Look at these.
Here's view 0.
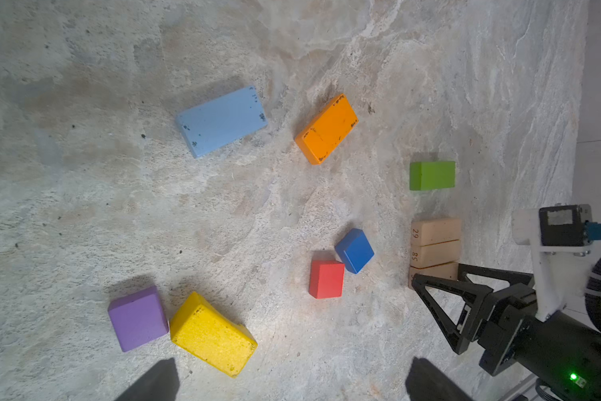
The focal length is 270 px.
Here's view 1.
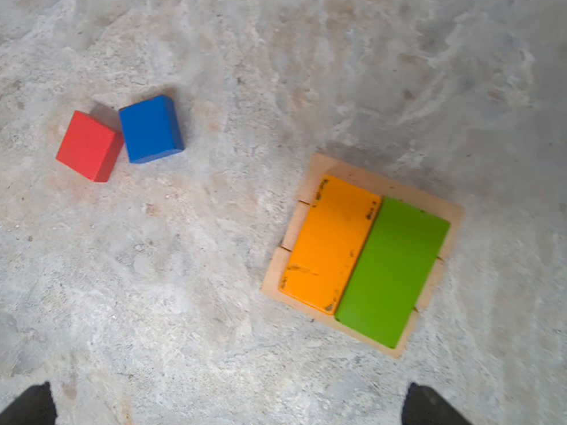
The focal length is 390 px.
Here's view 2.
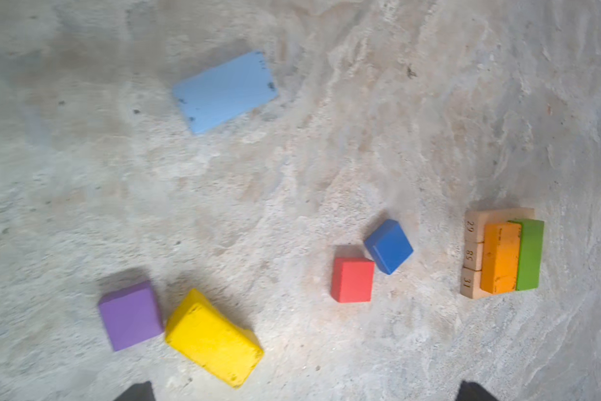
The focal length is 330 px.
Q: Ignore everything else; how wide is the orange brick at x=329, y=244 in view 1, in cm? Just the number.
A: 2.9
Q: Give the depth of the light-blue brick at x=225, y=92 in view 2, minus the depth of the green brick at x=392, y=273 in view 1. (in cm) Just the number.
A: 2.7
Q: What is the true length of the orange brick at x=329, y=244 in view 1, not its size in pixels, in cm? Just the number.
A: 5.8
